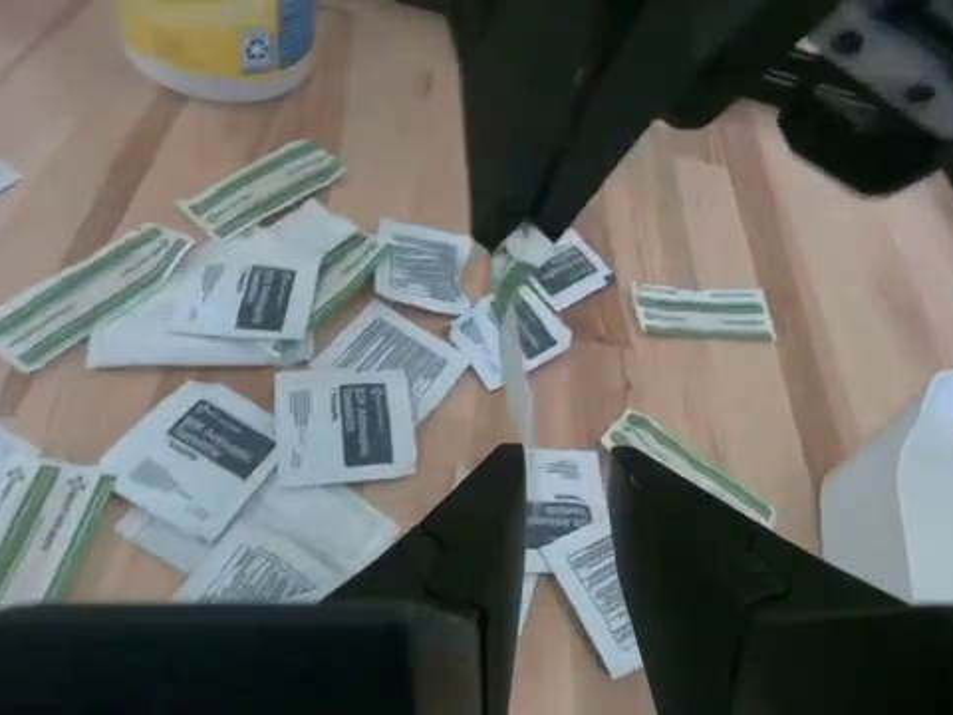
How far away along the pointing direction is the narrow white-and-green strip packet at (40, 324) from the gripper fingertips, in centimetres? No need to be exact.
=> Approximately 15 cm.
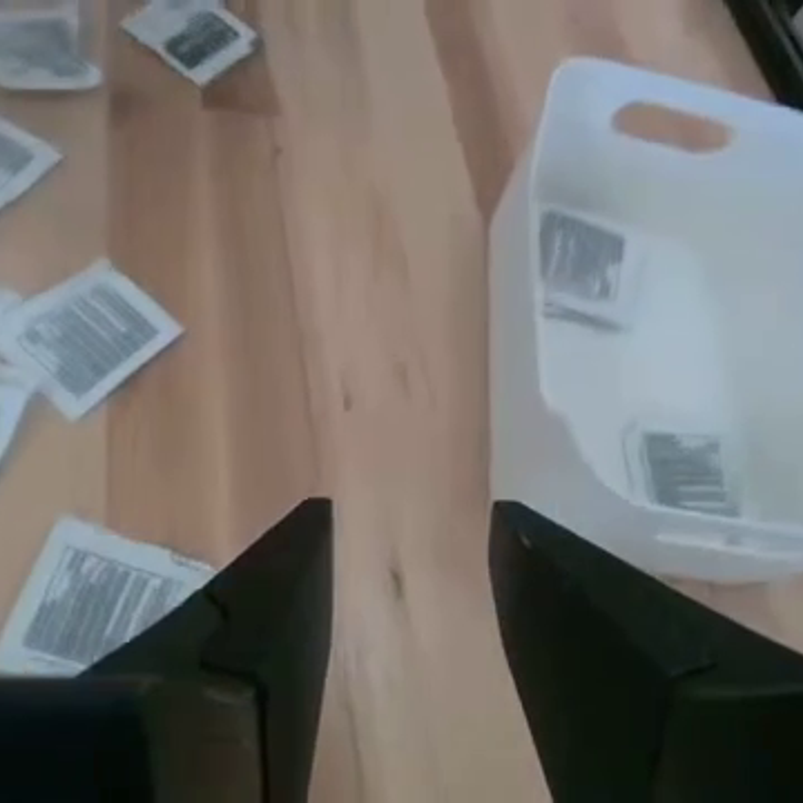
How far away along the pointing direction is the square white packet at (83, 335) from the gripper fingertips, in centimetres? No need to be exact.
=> Approximately 18 cm.
